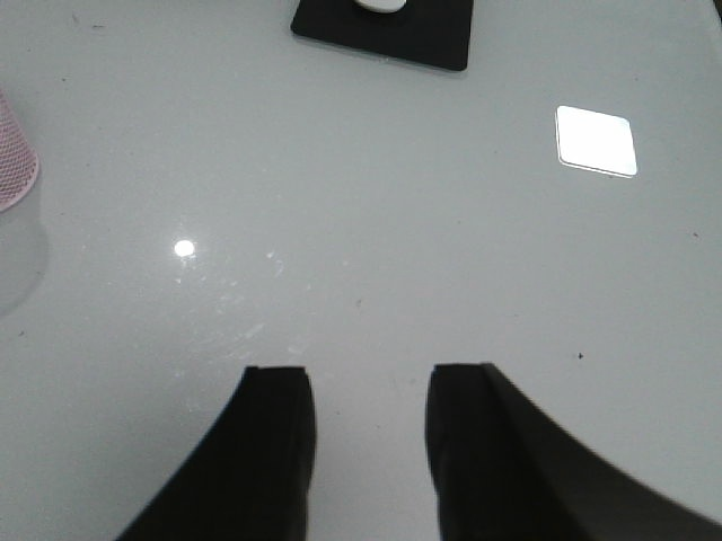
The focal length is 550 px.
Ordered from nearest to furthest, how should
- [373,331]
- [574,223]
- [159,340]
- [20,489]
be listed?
[20,489], [159,340], [373,331], [574,223]

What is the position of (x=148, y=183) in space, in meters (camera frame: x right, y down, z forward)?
(-0.147, -0.052, 0.392)

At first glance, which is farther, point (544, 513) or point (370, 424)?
point (370, 424)

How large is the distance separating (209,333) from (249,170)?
0.132 meters

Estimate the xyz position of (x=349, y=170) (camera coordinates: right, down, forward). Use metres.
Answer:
(-0.006, -0.066, 0.425)

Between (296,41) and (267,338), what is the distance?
0.943 feet

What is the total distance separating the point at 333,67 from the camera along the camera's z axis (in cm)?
48.5

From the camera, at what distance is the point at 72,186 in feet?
1.253

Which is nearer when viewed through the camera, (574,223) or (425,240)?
(425,240)

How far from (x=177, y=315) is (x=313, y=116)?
0.651 feet

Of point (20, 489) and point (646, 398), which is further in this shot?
point (646, 398)

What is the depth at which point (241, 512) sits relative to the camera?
0.233 feet

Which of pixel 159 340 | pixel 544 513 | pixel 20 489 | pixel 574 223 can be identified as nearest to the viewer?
pixel 544 513

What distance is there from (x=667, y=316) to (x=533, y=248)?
10.2cm

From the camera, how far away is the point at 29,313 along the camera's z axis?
1.085 ft

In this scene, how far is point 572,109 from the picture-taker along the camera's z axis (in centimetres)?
49.9

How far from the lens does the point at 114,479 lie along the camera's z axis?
29.0 cm

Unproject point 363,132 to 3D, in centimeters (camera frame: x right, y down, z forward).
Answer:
(0.5, -10.1, 44.9)

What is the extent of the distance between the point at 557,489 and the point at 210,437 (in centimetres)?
5.1

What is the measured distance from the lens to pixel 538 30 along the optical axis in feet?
1.826

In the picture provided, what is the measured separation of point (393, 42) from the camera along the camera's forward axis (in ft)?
1.676

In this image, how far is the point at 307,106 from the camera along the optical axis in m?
0.455

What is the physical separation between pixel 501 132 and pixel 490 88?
0.054 m
